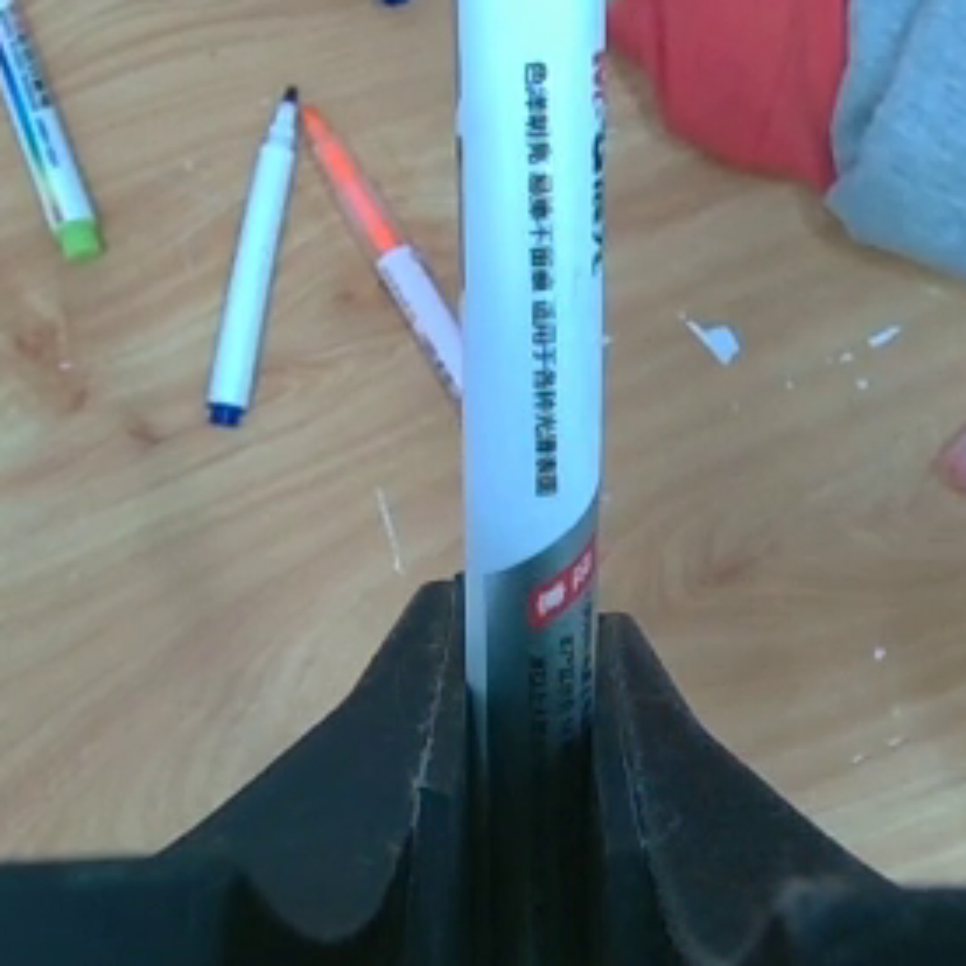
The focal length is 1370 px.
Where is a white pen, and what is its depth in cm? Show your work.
Position in the image: (278, 162)
Edge pixels: (222, 426), (290, 89)
Size in the image = sqrt((290 - 222)^2 + (426 - 89)^2) = 344 px
Actual size: about 8.7 cm
Distance from the camera = focal length * actual size / size in the image = 1370 * 8.7 / 344 = 34.6 cm
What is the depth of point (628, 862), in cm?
8.1
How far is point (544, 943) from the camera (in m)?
0.11
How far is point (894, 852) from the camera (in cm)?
32.8
